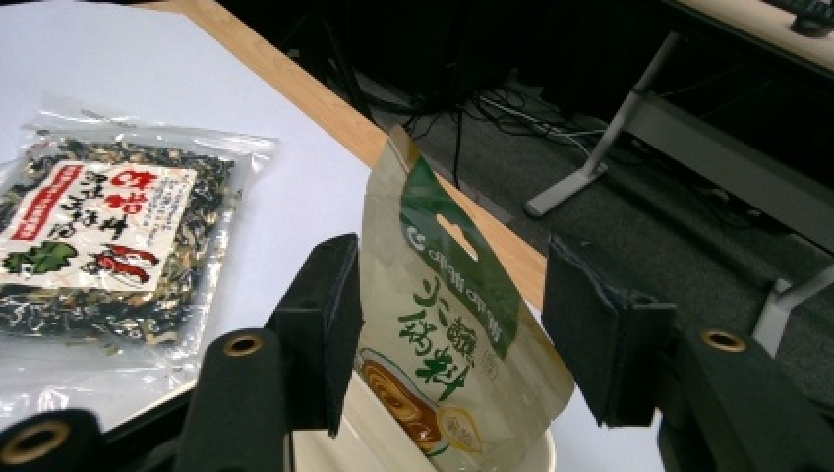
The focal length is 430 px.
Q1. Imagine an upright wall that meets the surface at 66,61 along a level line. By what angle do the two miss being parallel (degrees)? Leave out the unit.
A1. 90

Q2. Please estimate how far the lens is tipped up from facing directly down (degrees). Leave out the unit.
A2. 44

